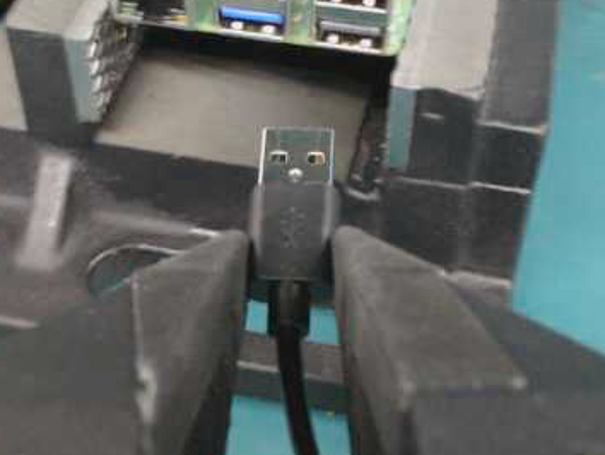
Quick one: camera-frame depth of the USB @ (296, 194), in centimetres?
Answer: 16.5 centimeters
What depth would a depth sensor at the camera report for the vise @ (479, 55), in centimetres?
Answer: 20.6 centimeters
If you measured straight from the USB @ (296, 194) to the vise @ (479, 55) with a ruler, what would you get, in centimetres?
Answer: 5.9 centimeters
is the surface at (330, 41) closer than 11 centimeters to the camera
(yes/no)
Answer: no
